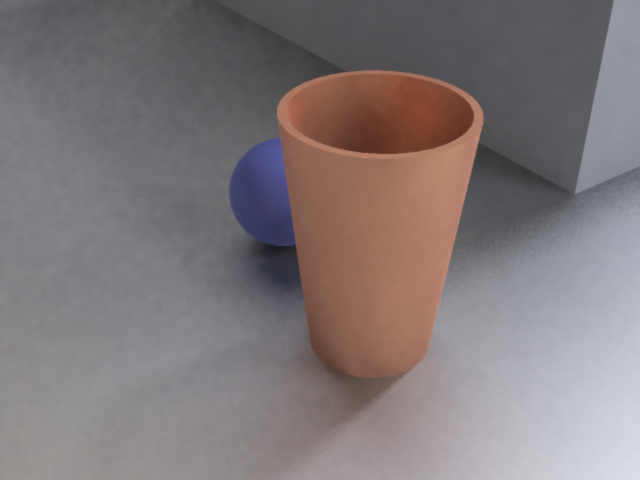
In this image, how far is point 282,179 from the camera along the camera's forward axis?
337 millimetres

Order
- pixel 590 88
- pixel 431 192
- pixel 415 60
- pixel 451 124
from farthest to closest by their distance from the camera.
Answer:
1. pixel 415 60
2. pixel 590 88
3. pixel 451 124
4. pixel 431 192

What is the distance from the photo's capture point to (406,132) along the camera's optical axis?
296 mm

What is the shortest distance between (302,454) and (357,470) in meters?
0.02

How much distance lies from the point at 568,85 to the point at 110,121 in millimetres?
254

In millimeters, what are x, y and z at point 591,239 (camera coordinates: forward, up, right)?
(373, 0, 123)

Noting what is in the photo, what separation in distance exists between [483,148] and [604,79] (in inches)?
3.37

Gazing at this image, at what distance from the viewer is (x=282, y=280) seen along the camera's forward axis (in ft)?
1.14

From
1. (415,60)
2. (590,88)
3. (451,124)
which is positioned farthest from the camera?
(415,60)

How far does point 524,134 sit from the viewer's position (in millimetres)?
421

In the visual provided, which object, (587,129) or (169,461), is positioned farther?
(587,129)

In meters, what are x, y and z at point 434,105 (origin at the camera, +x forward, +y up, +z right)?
(0.285, 0.047, 0.040)

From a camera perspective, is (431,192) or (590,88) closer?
(431,192)

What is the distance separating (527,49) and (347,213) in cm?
19.6

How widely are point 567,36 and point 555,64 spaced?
16 millimetres

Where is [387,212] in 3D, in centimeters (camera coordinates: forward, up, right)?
(24.9, 0.8, 2.0)

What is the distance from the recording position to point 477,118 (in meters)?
0.26

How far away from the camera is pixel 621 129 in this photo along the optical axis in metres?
0.40

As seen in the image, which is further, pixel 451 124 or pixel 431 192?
pixel 451 124

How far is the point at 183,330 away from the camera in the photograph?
1.048 feet

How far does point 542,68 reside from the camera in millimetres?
397

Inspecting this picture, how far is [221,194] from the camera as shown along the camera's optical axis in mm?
405

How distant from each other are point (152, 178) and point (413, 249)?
0.651 feet
